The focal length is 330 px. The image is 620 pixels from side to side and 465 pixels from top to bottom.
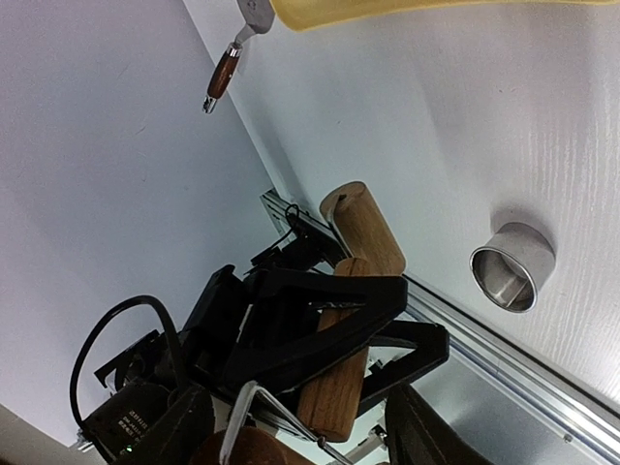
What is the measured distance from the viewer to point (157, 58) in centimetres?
53.5

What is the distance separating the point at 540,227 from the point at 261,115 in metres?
0.46

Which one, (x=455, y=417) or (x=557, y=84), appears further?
(x=455, y=417)

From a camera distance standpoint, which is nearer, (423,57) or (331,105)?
(423,57)

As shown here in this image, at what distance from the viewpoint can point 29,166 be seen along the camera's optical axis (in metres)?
0.48

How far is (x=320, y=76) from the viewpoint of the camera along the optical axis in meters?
0.31

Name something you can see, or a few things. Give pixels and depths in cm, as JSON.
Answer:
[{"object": "wooden handle", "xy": [224, 77], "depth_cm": 41.1}, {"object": "rolling pin", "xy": [363, 233], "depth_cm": 18.1}, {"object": "pale yellow sheet", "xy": [339, 13], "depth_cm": 22.0}]

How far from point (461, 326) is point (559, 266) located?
0.18 m

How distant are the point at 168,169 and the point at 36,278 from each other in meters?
0.39

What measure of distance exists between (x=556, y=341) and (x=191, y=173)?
661 millimetres

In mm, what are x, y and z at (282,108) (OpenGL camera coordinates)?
(-29, 174, -446)

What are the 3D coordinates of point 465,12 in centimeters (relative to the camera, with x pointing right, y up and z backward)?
(9.1, 12.4, -14.3)

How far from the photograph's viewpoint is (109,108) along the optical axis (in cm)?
52.9

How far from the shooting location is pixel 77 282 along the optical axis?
60.9 centimetres

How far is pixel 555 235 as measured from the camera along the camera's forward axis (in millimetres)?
180

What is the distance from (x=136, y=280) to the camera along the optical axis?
0.68 metres

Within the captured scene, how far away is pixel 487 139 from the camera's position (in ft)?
0.63

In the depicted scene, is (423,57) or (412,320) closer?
(423,57)
